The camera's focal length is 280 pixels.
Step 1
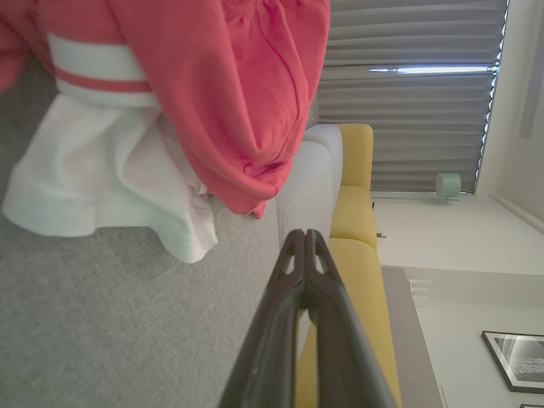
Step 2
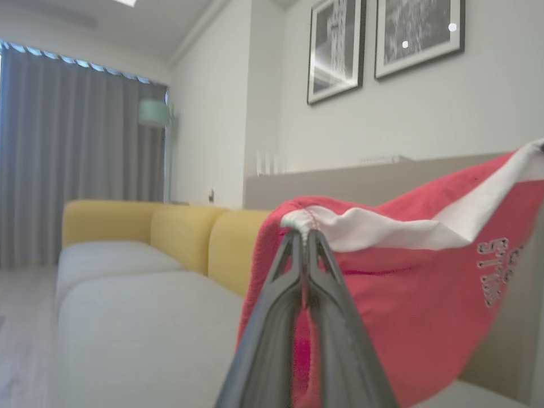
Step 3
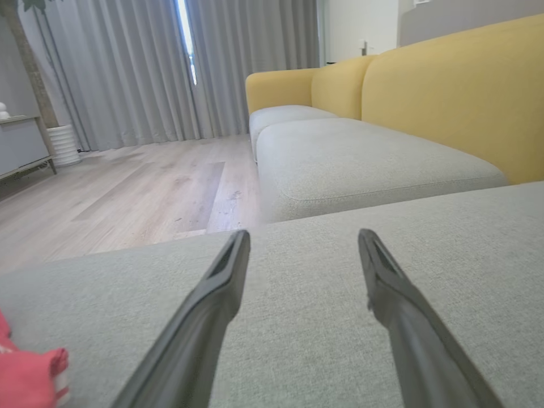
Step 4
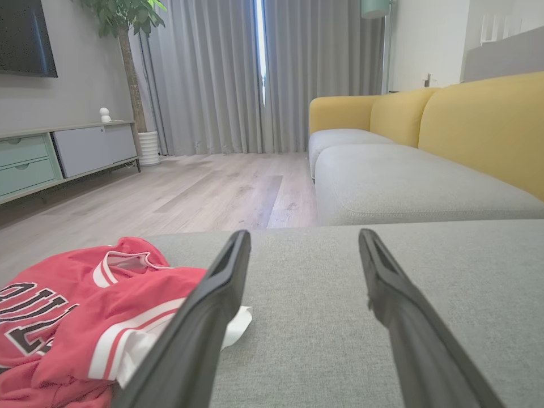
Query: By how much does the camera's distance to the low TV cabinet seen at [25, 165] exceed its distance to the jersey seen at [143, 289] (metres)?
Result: 1.498
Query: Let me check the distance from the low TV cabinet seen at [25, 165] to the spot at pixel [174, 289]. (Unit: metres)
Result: 2.048
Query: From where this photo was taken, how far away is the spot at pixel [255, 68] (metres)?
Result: 3.474
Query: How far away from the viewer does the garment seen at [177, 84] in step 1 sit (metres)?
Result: 0.082
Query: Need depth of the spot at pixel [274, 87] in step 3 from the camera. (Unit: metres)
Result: 2.612
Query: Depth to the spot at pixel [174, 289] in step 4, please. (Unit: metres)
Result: 0.267
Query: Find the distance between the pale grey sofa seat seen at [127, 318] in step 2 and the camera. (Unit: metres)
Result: 0.822
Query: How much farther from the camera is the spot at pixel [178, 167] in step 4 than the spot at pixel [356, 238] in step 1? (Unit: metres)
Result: 1.270
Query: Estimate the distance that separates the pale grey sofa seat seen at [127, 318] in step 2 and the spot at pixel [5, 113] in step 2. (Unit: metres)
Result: 2.890
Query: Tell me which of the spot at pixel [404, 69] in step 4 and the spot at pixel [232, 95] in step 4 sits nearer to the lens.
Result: spot at pixel [404, 69] in step 4
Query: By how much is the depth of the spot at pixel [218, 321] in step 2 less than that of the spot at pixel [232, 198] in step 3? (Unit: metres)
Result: 0.738
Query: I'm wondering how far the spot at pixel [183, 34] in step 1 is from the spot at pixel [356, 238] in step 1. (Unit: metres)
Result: 1.796
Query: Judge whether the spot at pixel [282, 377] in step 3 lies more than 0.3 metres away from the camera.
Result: nope
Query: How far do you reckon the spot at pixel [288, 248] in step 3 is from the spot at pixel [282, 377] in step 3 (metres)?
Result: 0.151
